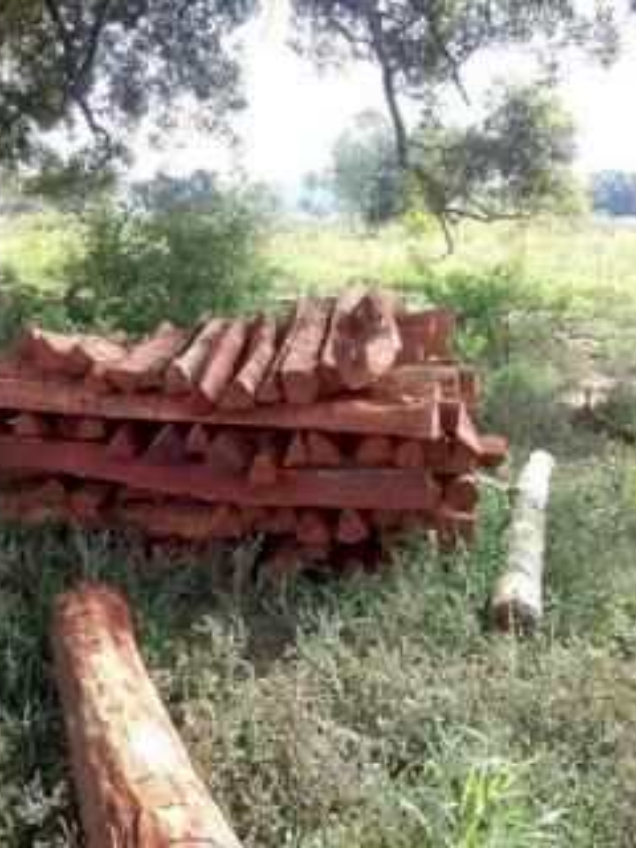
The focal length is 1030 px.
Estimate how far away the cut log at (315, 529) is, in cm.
452.3
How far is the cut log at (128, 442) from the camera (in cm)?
468.4
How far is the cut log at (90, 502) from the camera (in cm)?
477.7
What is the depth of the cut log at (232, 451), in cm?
452.7
